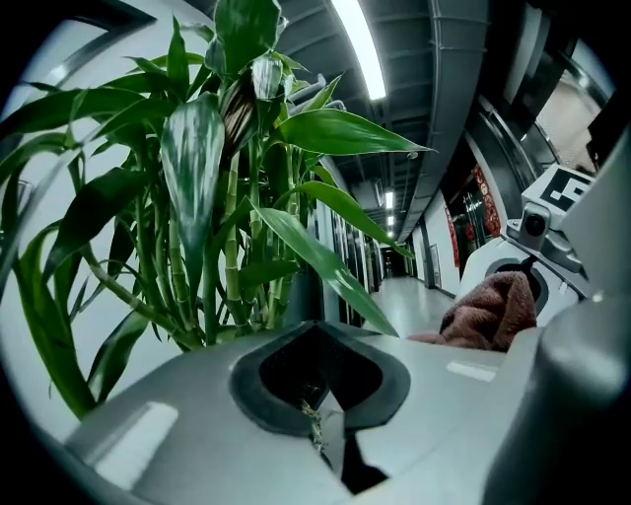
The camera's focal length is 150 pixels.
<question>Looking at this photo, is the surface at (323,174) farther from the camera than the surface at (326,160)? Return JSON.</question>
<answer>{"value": false}</answer>
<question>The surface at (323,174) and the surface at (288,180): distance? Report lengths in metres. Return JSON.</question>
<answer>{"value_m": 0.17}</answer>
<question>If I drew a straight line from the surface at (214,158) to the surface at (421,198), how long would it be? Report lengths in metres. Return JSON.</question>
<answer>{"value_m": 4.82}</answer>
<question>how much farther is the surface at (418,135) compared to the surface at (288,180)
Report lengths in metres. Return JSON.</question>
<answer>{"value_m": 1.64}</answer>
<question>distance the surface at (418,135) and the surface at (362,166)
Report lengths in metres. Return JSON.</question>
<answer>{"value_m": 1.16}</answer>
